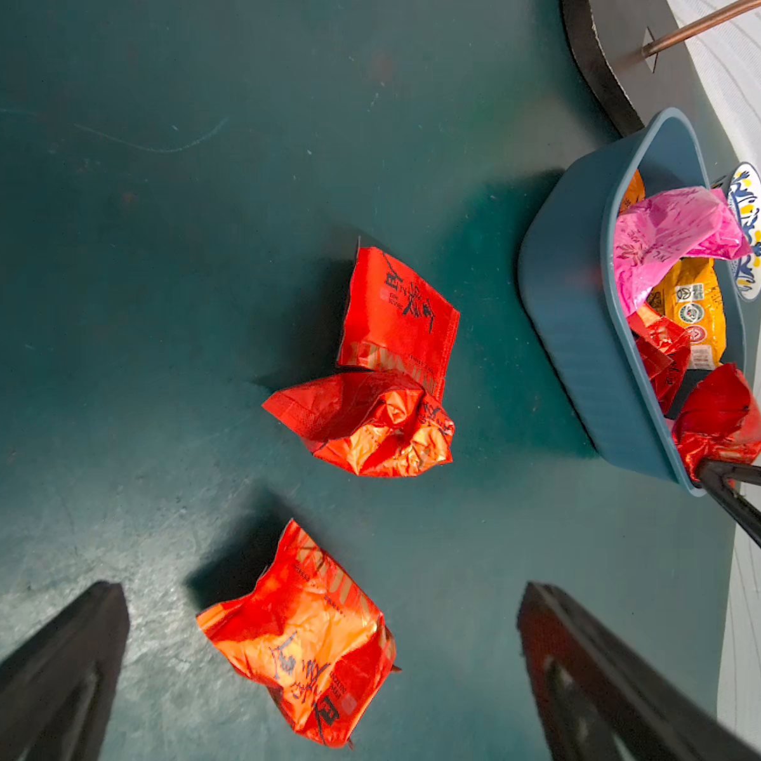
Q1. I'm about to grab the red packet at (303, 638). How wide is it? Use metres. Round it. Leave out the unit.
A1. 0.07

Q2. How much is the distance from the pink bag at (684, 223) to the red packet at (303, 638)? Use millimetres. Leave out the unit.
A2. 298

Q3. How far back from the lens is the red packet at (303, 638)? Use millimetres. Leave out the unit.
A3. 173

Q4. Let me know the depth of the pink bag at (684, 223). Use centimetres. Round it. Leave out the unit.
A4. 25

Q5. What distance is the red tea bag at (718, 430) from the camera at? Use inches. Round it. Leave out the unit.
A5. 11

